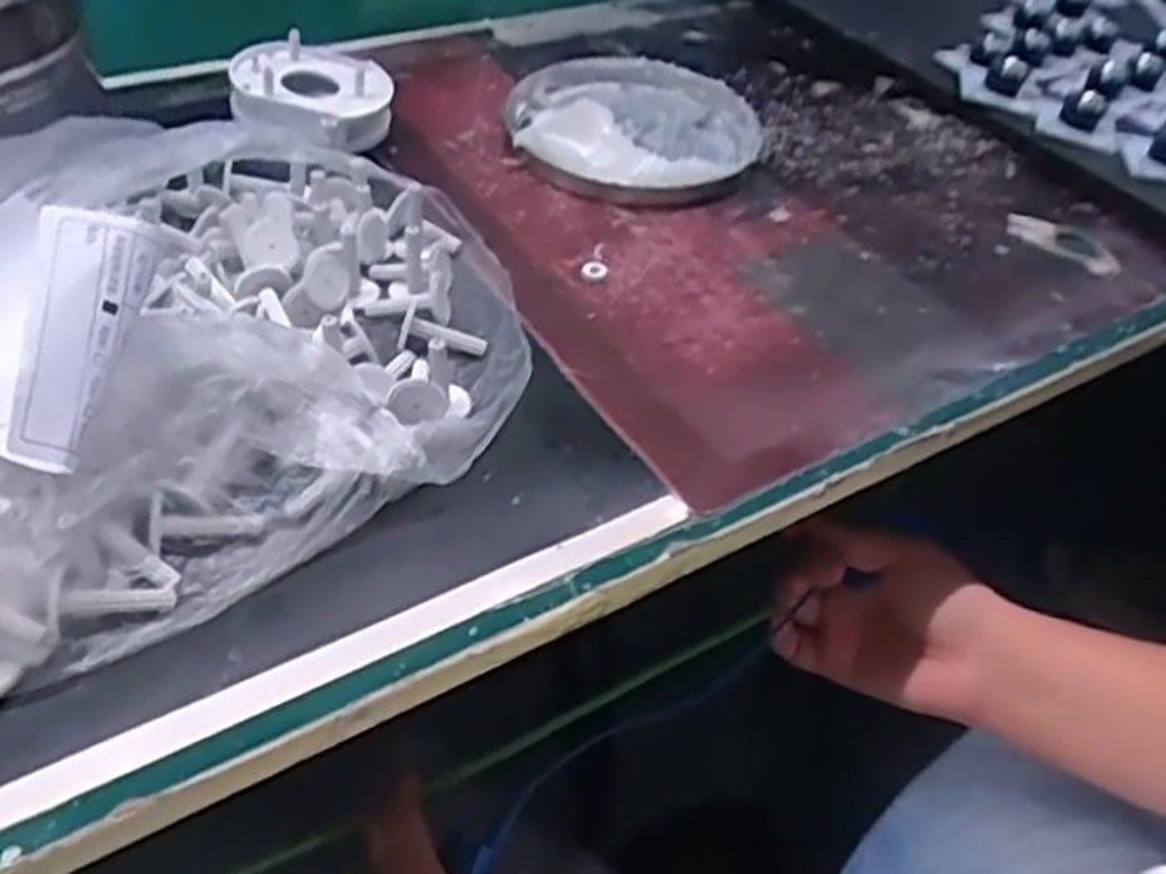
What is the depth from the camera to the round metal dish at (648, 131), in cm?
47.5
